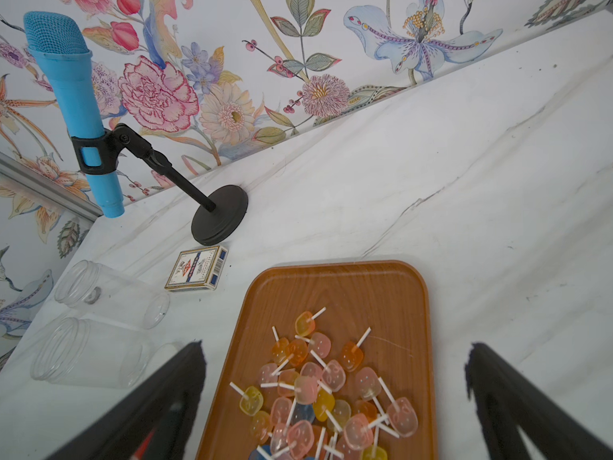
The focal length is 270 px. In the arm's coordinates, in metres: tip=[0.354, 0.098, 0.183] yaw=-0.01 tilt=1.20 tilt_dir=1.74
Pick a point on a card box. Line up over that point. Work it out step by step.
Card box: pixel (197, 269)
Spot straight below the gripper: (425, 413)
Error right in the image ≈ -0.298 m
Error up in the image ≈ 0.170 m
Image right, in the arm's axes = (cos(yaw), sin(yaw)) = (cos(-0.01), sin(-0.01)) = (1.000, -0.010)
Image up, in the arm's axes = (-sin(yaw), cos(yaw)) = (0.010, 1.000)
Move = error right × image right + error up × image up = -0.298 × (1.000, -0.010) + 0.170 × (0.010, 1.000) = (-0.296, 0.173) m
Goal = tip + move = (0.354, 0.098) + (-0.296, 0.173) = (0.058, 0.271) m
Distance to move = √((-0.296)² + 0.173²) = 0.343 m
Already lined up (within 0.02 m)? 0.343 ≥ 0.02, so no
